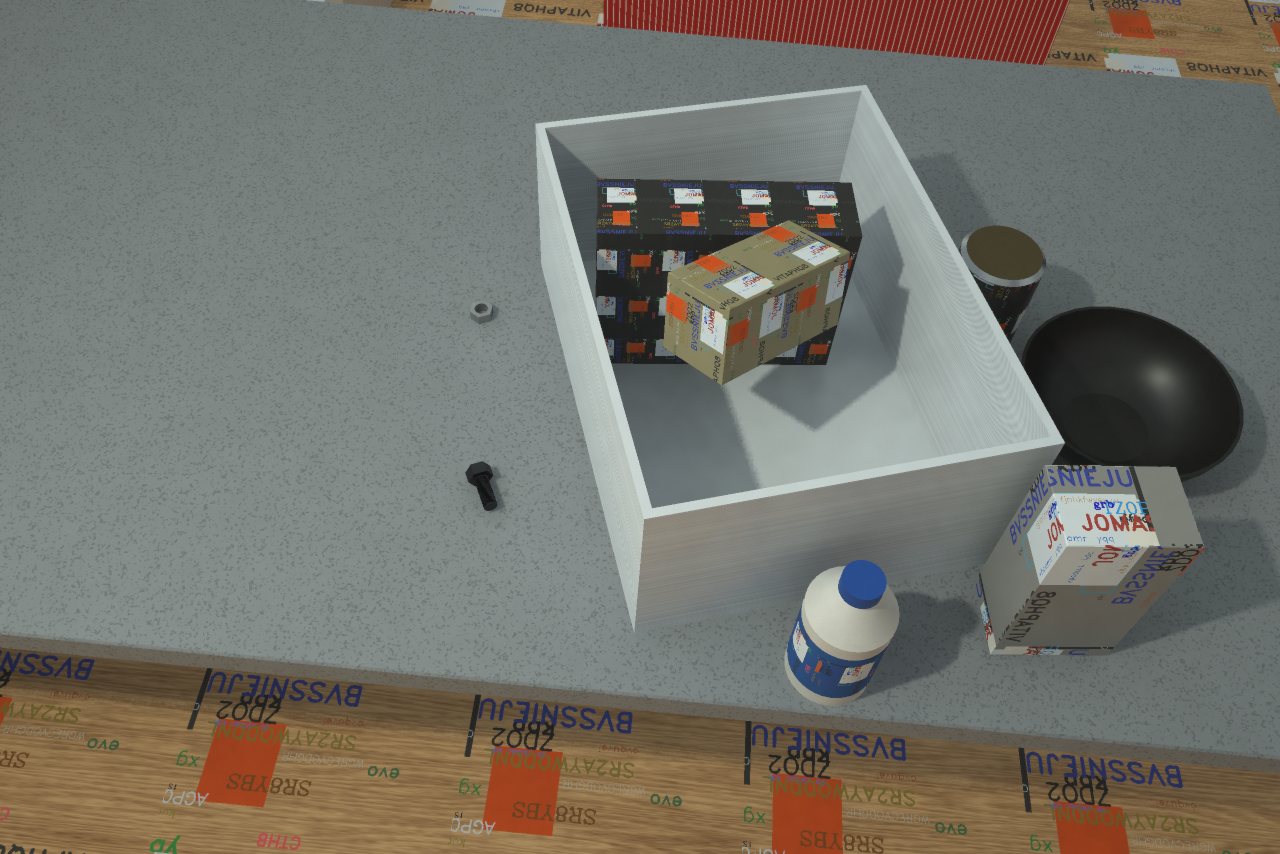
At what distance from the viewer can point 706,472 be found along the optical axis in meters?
0.942

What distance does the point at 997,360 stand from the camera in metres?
0.828

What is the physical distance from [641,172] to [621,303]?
14.2 centimetres

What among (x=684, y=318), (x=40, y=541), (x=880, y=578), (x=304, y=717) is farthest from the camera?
(x=304, y=717)

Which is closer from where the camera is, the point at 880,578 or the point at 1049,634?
the point at 880,578

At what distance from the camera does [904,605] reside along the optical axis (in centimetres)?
87.9

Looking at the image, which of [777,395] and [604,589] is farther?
[777,395]

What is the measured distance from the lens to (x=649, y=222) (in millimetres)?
883

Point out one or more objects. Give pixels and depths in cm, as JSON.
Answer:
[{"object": "bolt", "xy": [482, 483], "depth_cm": 91.3}]

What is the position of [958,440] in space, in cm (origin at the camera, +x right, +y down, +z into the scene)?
(26.2, 1.1, 91.3)

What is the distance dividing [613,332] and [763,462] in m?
0.173

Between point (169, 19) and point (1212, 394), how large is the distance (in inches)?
46.38

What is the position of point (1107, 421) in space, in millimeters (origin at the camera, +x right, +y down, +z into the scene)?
(418, -5, 991)

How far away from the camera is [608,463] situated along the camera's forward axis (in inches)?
33.11

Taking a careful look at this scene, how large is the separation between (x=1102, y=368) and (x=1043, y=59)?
1388 millimetres

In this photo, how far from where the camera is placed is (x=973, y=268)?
95.1 cm

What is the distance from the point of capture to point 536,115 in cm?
121.1

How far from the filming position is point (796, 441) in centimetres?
96.5
